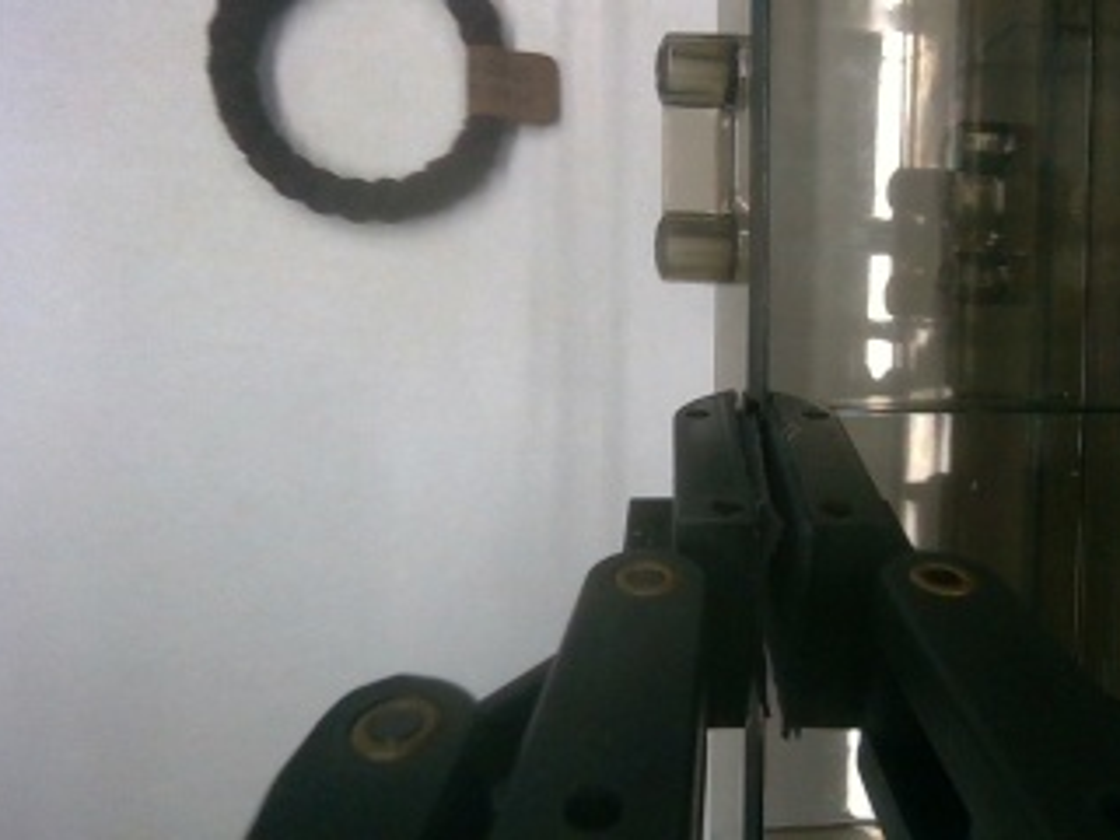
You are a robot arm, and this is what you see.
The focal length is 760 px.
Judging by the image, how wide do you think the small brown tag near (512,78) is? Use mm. 17 millimetres
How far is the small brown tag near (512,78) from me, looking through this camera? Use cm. 15.3 centimetres
